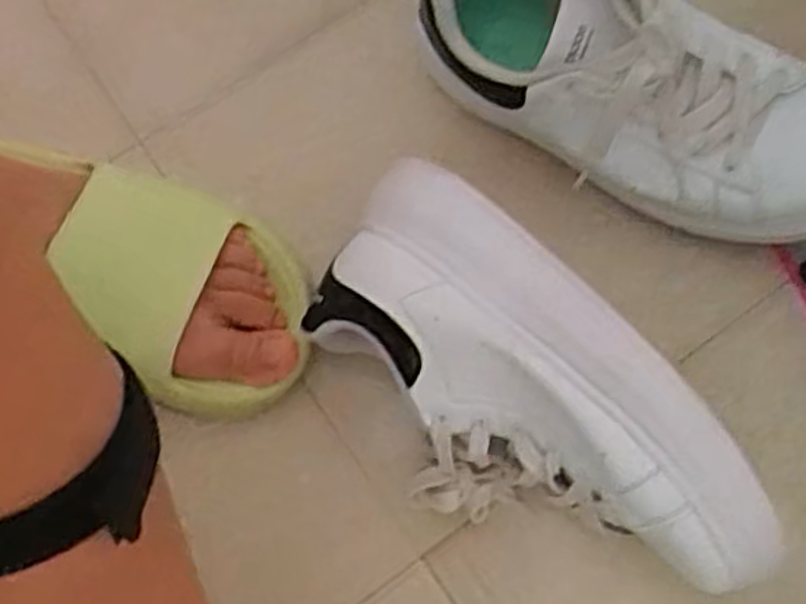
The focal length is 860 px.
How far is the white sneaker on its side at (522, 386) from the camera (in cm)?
41.9
